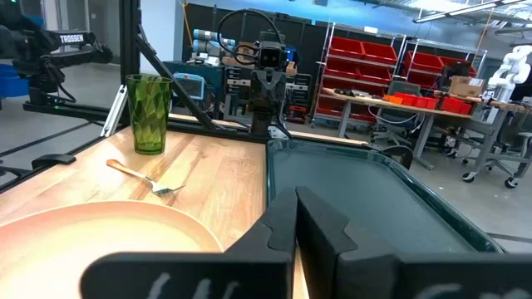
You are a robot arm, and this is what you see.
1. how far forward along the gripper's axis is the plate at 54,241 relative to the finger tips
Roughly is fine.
0.14 m
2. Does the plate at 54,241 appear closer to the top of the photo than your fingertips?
No
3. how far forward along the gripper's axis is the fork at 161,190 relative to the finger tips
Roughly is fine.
0.28 m
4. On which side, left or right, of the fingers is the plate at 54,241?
Left
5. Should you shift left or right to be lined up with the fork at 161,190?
Left
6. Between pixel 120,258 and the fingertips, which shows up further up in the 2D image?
The fingertips
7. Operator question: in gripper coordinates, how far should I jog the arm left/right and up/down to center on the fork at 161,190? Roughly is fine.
Left by 0.18 m / down by 0.15 m
